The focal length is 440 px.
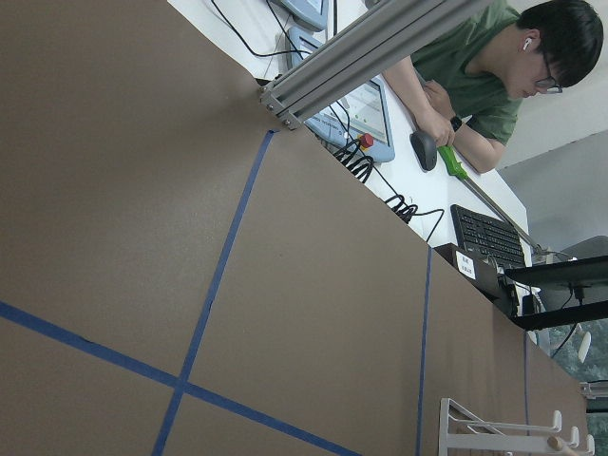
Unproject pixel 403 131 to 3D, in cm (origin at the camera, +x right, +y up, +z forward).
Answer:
(25.1, 25.1, 112.1)

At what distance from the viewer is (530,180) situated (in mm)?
2306

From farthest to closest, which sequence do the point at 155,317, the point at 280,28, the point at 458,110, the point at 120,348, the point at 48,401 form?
the point at 458,110 > the point at 280,28 > the point at 155,317 > the point at 120,348 > the point at 48,401

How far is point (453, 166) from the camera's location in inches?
49.06

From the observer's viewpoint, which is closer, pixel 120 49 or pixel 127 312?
pixel 127 312

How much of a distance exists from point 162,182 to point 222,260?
0.340 ft

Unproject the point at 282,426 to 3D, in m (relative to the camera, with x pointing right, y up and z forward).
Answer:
(-0.024, -0.211, 0.476)

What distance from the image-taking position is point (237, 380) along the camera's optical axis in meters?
0.453

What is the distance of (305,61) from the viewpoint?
545mm

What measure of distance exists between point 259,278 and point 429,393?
0.366 metres

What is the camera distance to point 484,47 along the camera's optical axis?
1.218m

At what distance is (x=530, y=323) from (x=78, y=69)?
3.793ft

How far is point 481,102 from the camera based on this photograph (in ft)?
4.384

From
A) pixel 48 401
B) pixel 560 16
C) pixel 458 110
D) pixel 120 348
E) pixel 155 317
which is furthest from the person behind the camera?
pixel 458 110

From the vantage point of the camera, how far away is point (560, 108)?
219.6cm

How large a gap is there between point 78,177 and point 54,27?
0.503ft

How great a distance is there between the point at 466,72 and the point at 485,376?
2.863ft

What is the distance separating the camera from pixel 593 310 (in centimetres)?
106.2

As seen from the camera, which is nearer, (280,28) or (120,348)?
(120,348)

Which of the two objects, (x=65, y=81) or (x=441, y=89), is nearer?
(x=65, y=81)

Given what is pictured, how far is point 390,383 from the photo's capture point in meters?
0.630

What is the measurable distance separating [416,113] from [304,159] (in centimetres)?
61.8

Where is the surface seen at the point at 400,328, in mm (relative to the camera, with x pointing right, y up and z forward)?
(149, -152, 687)
